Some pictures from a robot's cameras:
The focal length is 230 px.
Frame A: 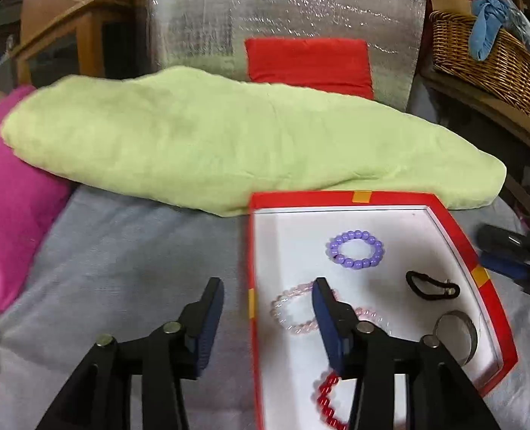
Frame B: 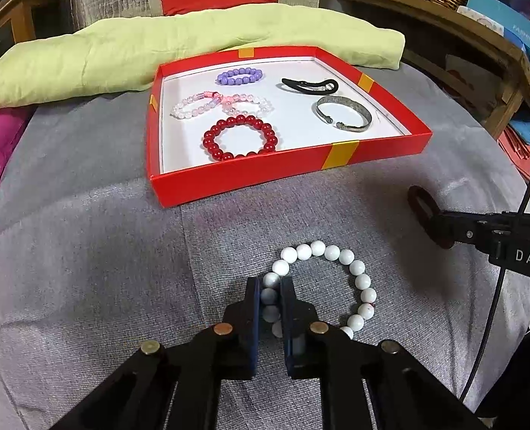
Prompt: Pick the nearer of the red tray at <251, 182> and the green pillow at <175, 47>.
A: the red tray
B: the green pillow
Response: A

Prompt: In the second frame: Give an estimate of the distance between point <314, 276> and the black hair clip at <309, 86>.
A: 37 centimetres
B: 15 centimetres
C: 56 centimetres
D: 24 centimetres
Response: D

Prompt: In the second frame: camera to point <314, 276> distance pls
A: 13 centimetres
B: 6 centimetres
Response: A

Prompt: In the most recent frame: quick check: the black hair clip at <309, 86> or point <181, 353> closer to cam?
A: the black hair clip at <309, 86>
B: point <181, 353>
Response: B

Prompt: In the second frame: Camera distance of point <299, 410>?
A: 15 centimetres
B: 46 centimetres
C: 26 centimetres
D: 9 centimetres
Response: D

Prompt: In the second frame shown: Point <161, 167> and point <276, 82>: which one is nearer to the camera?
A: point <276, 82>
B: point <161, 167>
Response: B

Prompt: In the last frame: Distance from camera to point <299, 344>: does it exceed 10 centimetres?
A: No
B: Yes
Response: A

